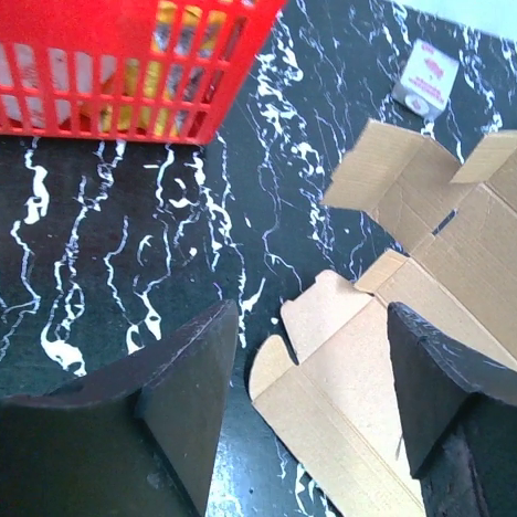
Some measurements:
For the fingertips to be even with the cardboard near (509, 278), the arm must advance 4.1 inches.
